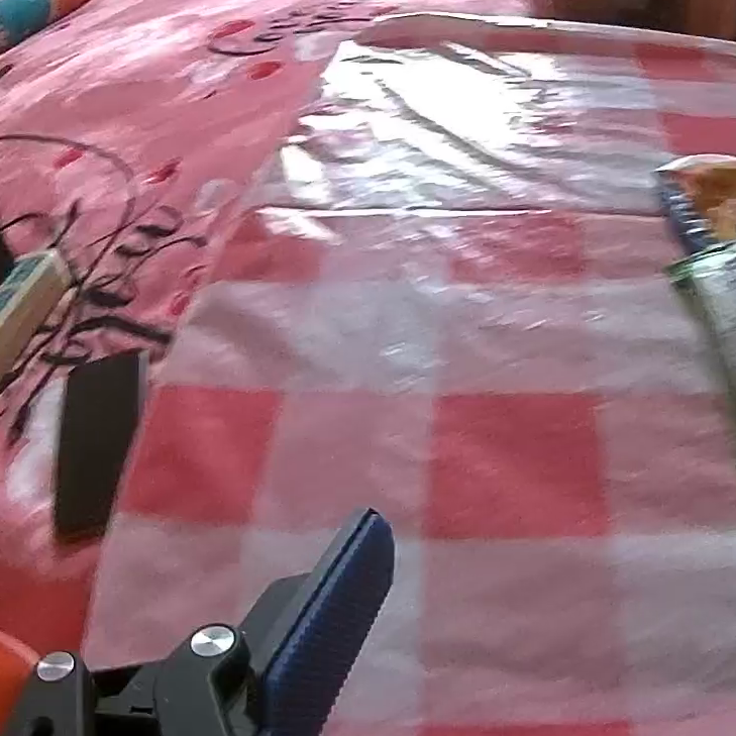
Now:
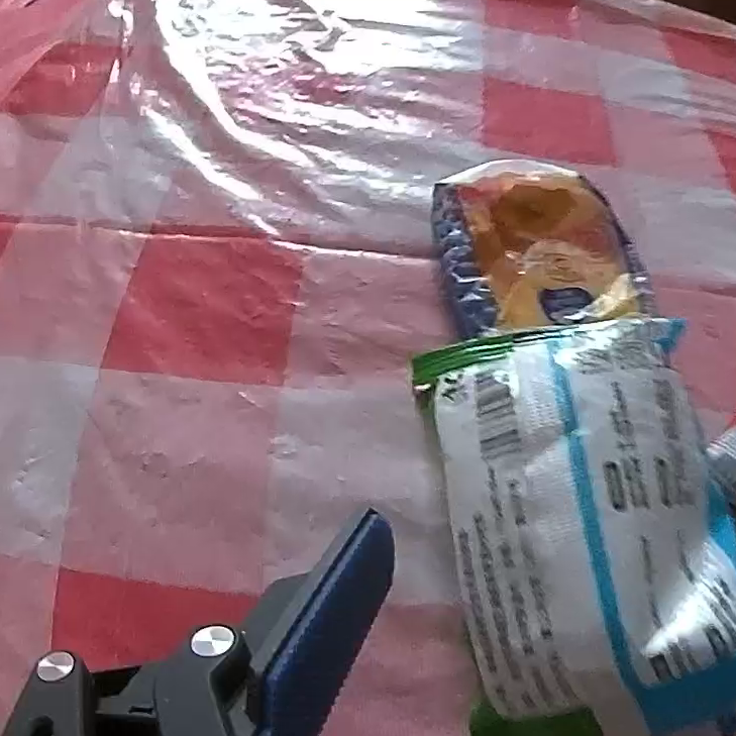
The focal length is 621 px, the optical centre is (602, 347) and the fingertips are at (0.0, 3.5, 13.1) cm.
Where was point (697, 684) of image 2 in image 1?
out of view
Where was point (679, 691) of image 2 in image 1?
out of view
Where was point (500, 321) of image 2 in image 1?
[718, 240]
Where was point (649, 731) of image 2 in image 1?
out of view
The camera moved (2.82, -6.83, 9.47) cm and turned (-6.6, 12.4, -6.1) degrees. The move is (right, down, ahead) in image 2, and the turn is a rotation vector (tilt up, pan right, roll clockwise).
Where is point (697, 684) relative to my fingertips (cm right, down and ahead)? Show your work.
Same point in image 1: out of view, so can't triangulate
Depth ≈ 11.2 cm
Right of the camera ≈ 1.9 cm
Down from the camera ≈ 6.8 cm
From the fingertips = (right, down, depth) − fingertips = (1.9, 6.8, 11.2) − (0.0, 3.5, 13.1) = (1.9, 3.3, -1.9) cm
If I closed now, would that point be between the fingertips? no
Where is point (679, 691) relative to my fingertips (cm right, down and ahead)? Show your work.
Same point in image 1: out of view, so can't triangulate
Depth ≈ 11.2 cm
Right of the camera ≈ 1.6 cm
Down from the camera ≈ 7.0 cm
From the fingertips = (right, down, depth) − fingertips = (1.6, 7.0, 11.2) − (0.0, 3.5, 13.1) = (1.6, 3.5, -1.9) cm
If I closed now, would that point be between the fingertips? no
